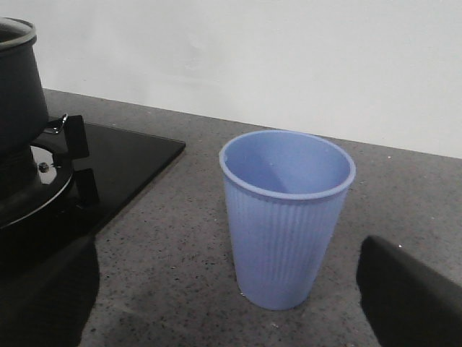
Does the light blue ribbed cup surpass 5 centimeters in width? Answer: Yes
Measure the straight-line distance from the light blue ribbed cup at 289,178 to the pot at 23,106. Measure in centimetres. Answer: 23.3
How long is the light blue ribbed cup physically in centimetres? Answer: 11.7
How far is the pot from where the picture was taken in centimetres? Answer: 30.3
